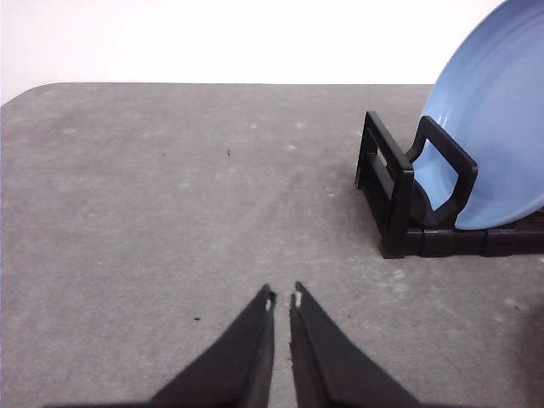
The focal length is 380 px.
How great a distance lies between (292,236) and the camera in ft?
1.088

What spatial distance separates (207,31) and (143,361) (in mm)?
569

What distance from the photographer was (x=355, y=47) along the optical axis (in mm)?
671

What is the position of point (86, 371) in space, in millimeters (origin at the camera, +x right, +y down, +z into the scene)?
(-114, 97, 224)

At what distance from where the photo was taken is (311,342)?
3.42 inches

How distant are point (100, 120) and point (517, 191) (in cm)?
51.1

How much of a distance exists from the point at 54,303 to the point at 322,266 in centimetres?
19.2

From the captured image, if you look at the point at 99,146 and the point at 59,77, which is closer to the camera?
the point at 99,146

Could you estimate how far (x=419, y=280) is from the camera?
291mm

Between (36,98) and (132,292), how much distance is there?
50.5 cm

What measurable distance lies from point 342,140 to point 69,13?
498 millimetres

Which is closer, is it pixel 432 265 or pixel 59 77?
pixel 432 265

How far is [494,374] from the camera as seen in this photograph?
0.227 metres

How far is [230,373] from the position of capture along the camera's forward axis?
76mm

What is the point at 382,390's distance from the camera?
71mm

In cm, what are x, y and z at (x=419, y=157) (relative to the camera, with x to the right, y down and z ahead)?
(13.2, -4.5, 37.6)

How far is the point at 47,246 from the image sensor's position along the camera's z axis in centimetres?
31.6

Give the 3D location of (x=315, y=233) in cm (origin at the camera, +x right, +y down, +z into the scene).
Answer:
(2.9, 2.6, 33.7)

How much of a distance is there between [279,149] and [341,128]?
0.109 metres

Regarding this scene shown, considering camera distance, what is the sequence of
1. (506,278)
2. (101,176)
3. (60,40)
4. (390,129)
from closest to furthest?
(506,278) < (101,176) < (390,129) < (60,40)

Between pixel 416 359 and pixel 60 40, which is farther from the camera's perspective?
pixel 60 40

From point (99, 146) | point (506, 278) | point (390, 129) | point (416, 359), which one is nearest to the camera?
point (416, 359)

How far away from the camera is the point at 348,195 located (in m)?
0.389
